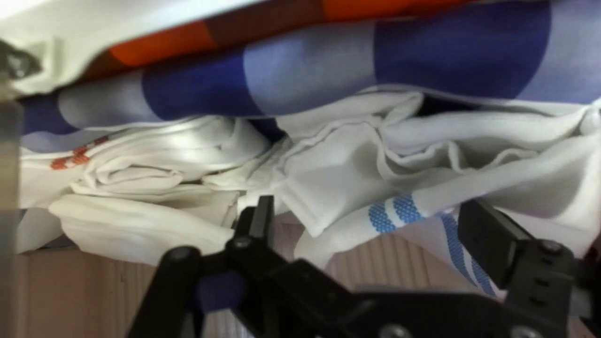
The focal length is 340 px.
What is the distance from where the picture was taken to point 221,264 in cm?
11.2

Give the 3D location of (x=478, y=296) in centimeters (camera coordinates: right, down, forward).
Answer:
(4.9, 3.5, 9.5)

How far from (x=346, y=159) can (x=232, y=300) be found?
104 mm

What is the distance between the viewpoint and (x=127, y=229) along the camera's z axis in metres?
0.23

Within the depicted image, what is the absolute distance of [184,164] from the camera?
0.20 metres

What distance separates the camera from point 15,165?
8.1 cm

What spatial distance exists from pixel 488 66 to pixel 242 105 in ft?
0.26

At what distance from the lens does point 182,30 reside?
0.12 m

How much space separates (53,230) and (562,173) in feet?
1.10

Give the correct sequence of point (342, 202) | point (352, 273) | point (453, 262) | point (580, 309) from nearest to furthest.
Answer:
point (580, 309) < point (342, 202) < point (453, 262) < point (352, 273)

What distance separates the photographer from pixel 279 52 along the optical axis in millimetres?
109

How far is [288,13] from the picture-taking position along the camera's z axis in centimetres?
10.7

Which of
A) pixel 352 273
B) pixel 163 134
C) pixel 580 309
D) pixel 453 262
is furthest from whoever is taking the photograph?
pixel 352 273

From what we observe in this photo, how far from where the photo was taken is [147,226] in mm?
227

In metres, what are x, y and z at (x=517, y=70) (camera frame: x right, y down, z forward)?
(0.059, -0.027, 0.095)

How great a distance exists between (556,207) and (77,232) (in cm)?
28.0

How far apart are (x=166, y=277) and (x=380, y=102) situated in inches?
4.23

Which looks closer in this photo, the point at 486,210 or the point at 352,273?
the point at 486,210

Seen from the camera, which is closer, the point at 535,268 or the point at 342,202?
the point at 535,268

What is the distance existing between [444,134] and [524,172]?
0.03m

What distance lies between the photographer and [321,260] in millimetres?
192

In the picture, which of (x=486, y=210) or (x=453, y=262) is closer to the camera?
(x=486, y=210)

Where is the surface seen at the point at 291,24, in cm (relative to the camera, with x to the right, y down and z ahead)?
(-0.3, -4.6, 11.0)
